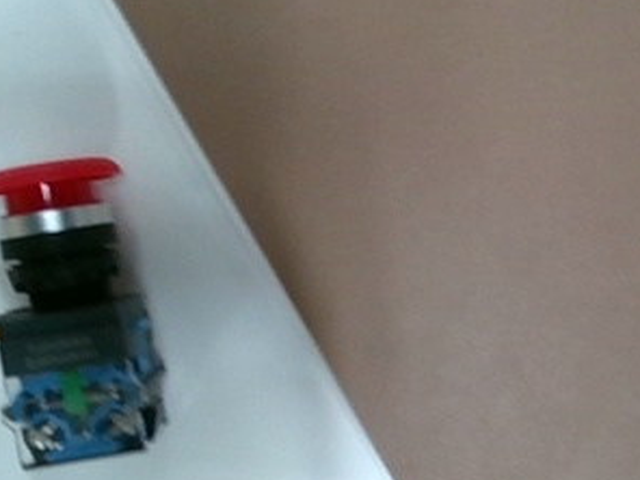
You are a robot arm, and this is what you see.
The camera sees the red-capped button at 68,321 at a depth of 0.225 m.
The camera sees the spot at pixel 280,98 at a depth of 0.393 m.
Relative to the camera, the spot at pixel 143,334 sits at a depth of 0.240 m.
